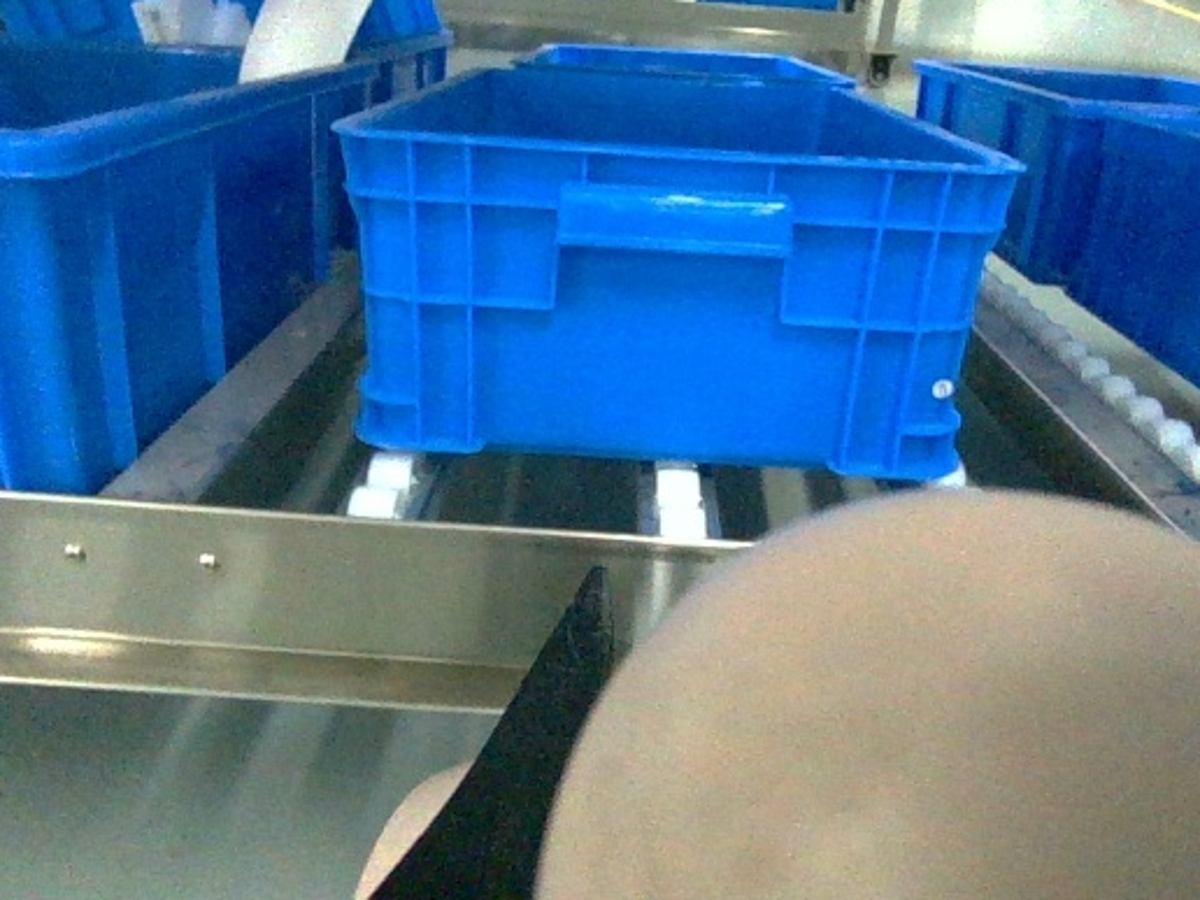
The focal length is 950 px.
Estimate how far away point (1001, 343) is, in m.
0.633
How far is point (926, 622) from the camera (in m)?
0.070
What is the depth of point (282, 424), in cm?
50.4
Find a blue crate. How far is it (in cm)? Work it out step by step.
Location: (594, 247)
Endpoints: (363, 251), (974, 286)
Span in the image = sqrt((974 - 363)^2 + (286 - 251)^2) = 612 px
Physical span ≈ 28.8 cm
Depth = focal length * physical span / span in the image = 950 * 28.8 / 612 = 44.7 cm
